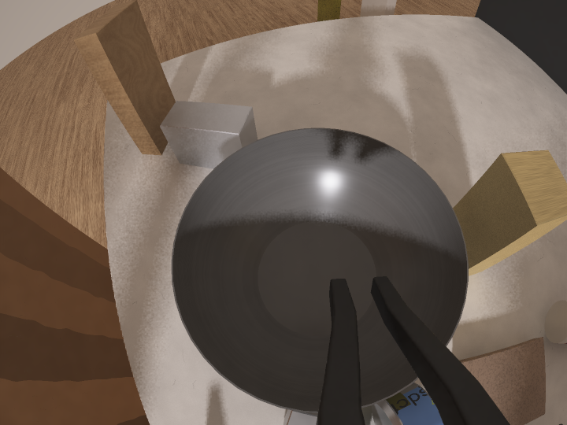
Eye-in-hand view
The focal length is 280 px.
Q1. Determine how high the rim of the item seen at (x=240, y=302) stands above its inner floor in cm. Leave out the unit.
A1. 7.5

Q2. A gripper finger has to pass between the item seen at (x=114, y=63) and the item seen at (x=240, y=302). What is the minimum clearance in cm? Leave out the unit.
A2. 13.4

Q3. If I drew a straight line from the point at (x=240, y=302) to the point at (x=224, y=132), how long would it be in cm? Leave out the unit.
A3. 15.2

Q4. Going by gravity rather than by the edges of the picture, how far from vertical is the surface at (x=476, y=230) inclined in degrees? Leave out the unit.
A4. 0

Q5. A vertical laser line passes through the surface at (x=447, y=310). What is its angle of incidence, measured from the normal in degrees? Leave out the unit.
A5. 76

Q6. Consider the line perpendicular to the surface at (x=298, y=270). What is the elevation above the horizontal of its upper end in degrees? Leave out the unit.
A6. 90

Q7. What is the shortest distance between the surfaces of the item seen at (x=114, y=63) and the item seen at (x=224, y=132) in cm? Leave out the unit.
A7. 3.1

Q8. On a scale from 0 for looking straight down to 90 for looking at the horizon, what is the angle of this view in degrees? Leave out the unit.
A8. 27

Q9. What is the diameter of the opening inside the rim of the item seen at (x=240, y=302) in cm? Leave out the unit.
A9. 20.6

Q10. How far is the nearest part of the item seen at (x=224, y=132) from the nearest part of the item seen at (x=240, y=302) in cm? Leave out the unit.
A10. 3.1

